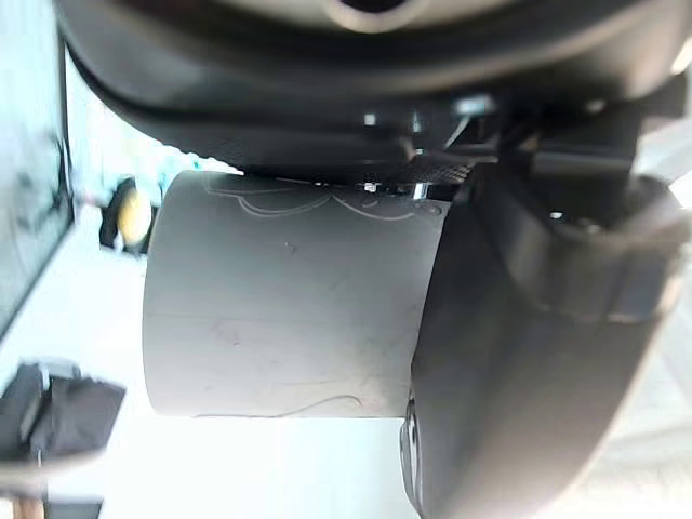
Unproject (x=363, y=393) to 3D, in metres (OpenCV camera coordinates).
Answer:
(0.001, 0.029, 0.081)

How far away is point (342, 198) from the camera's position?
82 mm

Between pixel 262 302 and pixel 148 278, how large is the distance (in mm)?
26

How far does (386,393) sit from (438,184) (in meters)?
0.053

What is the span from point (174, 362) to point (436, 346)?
60 mm

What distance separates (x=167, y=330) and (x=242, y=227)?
1.13 inches

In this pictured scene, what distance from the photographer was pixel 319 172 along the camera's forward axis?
0.244ft

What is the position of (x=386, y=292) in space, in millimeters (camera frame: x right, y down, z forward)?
(6, 4, 75)

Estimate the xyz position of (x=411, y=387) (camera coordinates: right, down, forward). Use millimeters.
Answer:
(12, 27, 78)

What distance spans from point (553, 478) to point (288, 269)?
0.067 m

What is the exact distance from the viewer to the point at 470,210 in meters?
0.056

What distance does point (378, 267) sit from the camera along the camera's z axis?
0.075 m

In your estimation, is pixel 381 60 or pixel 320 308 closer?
pixel 381 60

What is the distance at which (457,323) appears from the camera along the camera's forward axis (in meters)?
0.061

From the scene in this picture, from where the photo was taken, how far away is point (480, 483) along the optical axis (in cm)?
6.2

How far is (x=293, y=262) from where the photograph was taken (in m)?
0.075

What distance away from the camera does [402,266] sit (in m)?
0.076

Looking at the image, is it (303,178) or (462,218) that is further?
(303,178)

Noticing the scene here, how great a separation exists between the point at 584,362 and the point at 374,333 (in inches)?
1.60

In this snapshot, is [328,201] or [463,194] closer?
[463,194]

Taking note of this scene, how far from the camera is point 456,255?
0.200 feet
